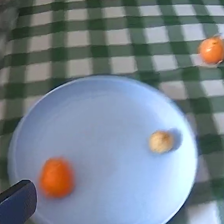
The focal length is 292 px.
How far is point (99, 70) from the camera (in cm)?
38.8
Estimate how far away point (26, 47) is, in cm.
40.1
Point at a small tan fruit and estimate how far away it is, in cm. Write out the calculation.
Location: (161, 141)
Edges: (149, 139), (173, 144)
Apparent span = sqrt((173 - 149)**2 + (144 - 139)**2) = 25 px
Real span ~ 2.7 cm
Depth = focal length * real span / apparent span = 292 * 2.7 / 25 = 31.5 cm
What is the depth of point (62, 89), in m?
0.334
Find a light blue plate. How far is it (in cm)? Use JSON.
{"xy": [102, 216], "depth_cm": 27.4}
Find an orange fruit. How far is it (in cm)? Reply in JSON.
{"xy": [56, 177], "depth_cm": 26.7}
